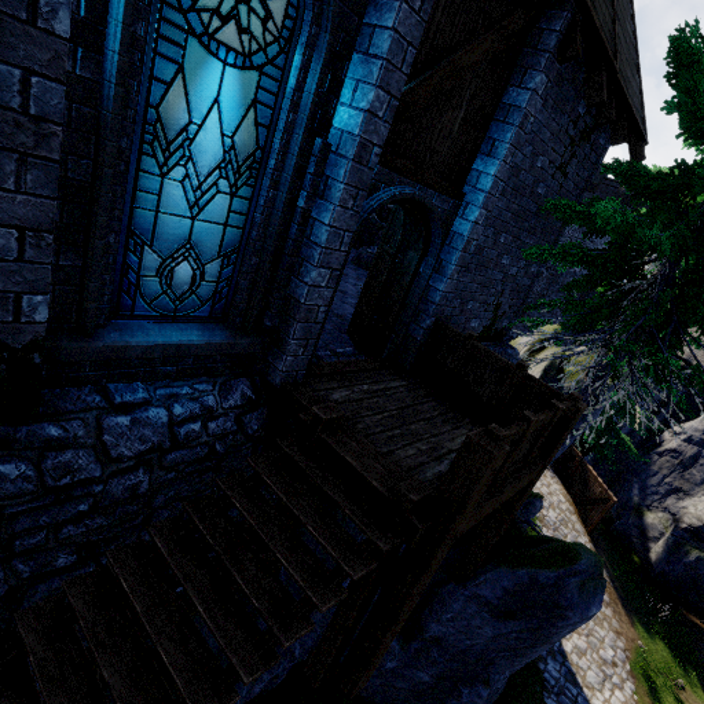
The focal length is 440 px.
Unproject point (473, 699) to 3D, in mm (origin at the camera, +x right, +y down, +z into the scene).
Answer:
(2515, 7166, 8445)

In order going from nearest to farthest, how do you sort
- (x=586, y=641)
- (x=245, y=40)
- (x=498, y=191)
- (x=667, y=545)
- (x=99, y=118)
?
(x=99, y=118) < (x=245, y=40) < (x=498, y=191) < (x=586, y=641) < (x=667, y=545)

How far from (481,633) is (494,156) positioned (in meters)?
8.13

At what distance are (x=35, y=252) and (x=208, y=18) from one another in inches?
92.2

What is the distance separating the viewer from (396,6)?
4415mm

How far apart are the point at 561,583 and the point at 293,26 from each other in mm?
8869

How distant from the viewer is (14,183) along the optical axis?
124 inches

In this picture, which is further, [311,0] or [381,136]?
[381,136]

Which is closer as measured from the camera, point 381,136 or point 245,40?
point 245,40

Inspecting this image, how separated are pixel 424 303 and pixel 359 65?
3.91 m

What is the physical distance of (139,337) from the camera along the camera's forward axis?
182 inches

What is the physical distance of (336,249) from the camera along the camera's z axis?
17.7ft

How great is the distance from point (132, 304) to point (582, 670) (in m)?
16.3

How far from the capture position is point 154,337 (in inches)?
186

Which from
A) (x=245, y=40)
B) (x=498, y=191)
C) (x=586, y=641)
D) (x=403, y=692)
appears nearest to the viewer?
(x=245, y=40)

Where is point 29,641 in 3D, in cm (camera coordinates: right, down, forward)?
(-265, 240, 366)

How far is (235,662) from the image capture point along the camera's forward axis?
11.4 ft

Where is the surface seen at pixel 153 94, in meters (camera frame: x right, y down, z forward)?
(-1.61, -2.09, 3.88)

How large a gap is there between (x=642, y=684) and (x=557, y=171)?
52.0 feet

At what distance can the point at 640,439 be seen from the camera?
23.7m

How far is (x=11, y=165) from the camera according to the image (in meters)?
3.09

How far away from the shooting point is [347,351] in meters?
8.03

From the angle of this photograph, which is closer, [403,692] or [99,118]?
[99,118]
